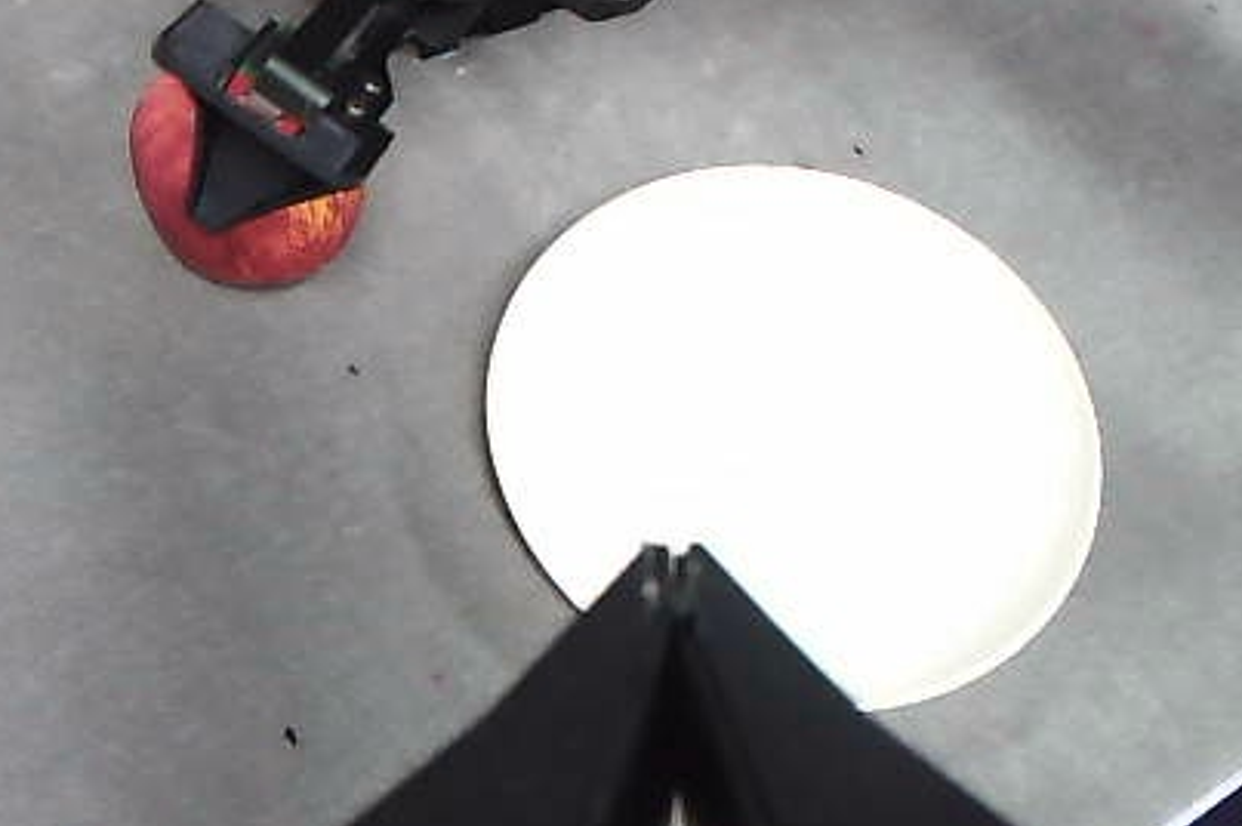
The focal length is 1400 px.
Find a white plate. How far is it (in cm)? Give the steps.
Pixel: (778, 368)
Edges: (503, 317), (1093, 525)
Apparent size = √((1093 - 503)² + (525 - 317)²) = 626 px
True size ≈ 20.9 cm
Distance = focal length × true size / apparent size = 1400 × 20.9 / 626 = 46.7 cm
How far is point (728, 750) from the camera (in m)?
0.092
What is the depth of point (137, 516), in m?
0.433
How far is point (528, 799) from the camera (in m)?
0.085
